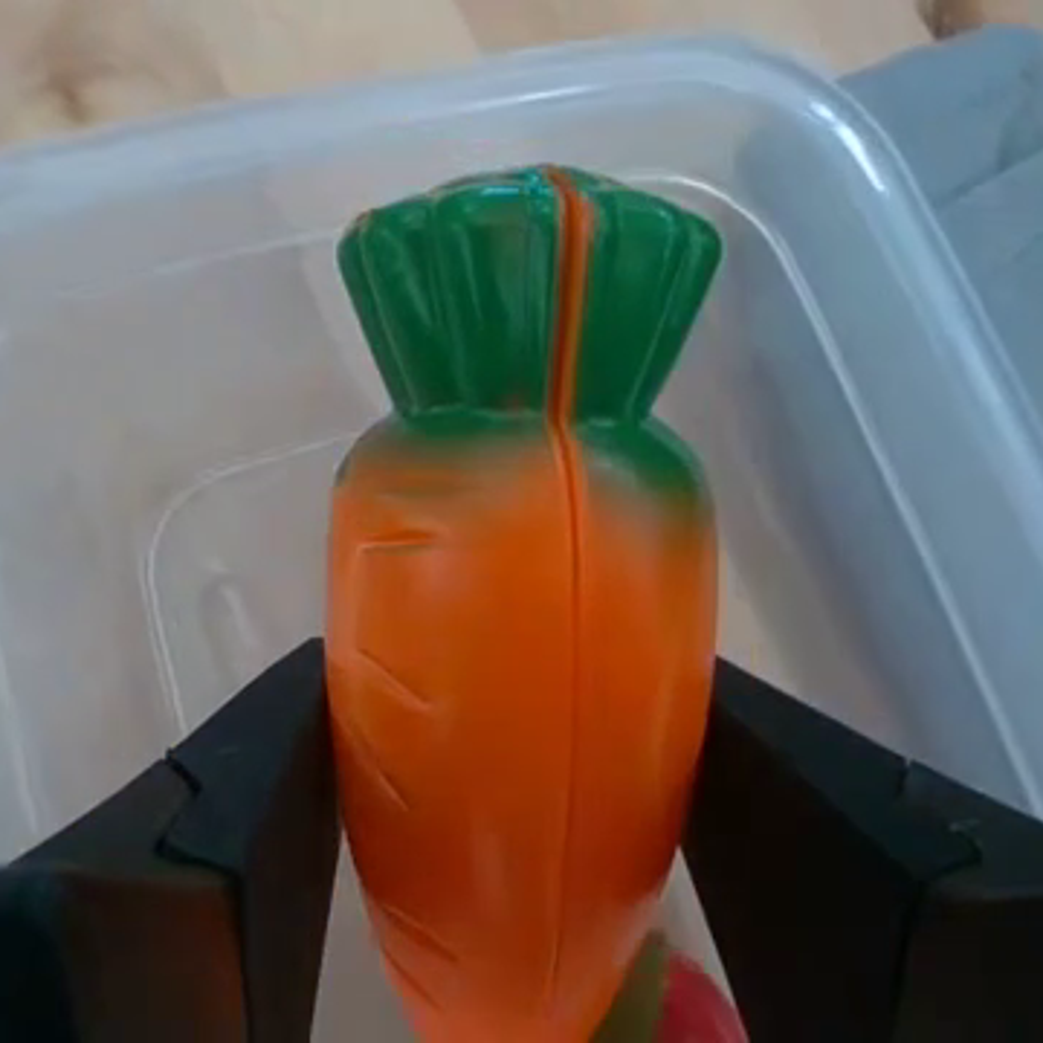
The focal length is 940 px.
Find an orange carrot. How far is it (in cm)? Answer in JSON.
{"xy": [520, 696], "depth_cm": 7.7}
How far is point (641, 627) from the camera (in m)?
0.079
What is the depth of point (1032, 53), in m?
0.165
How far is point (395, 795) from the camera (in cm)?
8.3
